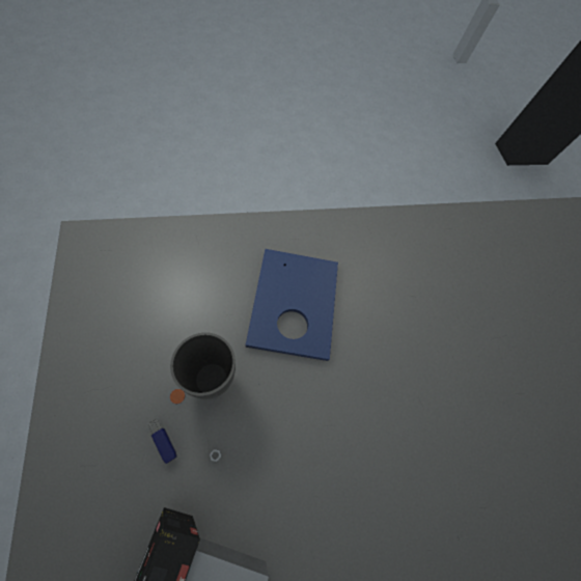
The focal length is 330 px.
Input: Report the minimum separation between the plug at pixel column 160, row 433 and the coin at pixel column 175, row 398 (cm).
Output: 2.6 centimetres
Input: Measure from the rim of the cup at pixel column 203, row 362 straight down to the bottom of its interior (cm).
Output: 10.2 centimetres
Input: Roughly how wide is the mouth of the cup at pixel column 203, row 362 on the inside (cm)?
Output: 6.6 centimetres
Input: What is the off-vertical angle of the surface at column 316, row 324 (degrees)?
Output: 90 deg
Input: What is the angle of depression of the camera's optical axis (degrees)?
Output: 64 deg
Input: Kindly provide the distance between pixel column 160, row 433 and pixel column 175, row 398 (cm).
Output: 4.6 centimetres
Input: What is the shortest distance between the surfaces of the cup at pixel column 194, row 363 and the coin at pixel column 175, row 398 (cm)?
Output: 1.6 centimetres
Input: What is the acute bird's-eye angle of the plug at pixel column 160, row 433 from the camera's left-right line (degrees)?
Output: 56 deg
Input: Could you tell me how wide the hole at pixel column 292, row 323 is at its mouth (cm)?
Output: 4.9 centimetres
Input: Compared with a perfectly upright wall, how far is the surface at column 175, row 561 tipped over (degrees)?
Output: 76 deg
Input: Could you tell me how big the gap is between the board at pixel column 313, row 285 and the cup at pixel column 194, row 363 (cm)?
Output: 3.9 centimetres
